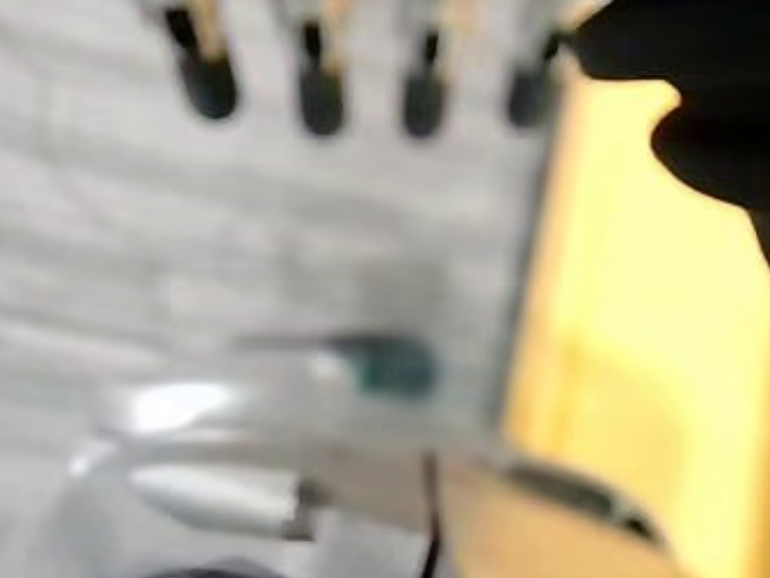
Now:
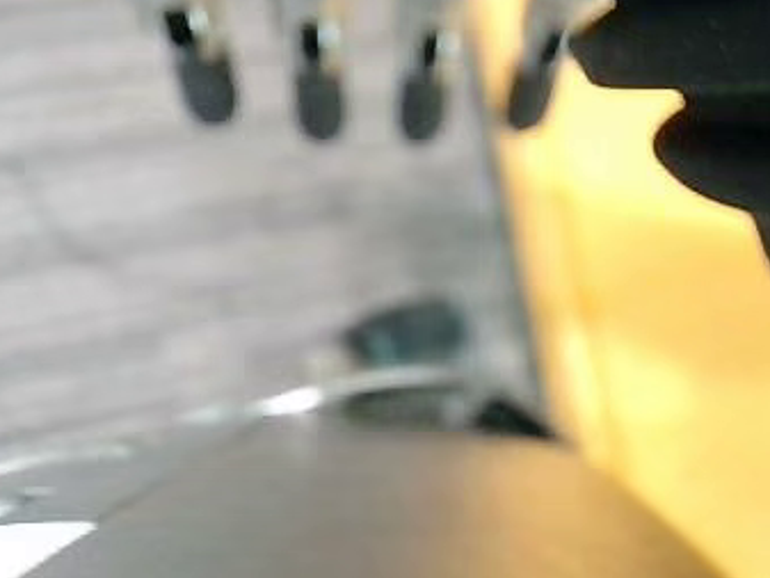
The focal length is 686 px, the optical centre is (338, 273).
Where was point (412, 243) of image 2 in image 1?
[423, 284]
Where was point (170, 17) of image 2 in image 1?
on the gripper
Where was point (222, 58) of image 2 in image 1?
on the gripper
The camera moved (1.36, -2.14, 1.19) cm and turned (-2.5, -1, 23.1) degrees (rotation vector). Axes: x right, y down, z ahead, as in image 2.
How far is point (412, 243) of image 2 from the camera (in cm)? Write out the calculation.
In image 1: (423, 284)
Lens distortion: small
With the camera's turn undone = (423, 284) rotated by (2.5, 1, -23.1) degrees = (427, 218)
Disparity in y = 218 - 243 = -25 px
Pixels from centre = 218 - 273 = -55 px
Depth = (focal length * move down - pixels from centre * move ahead) / disparity = (686 * (-2.14) - (-55) * 1.19) / (-25) = (-1468.04 - (-65.45)) / (-25) = -1402.59 / (-25) = 56.1 cm
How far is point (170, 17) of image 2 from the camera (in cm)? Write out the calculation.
In image 1: it moves with the camera, so can't triangulate
Depth by eye: about 16.1 cm
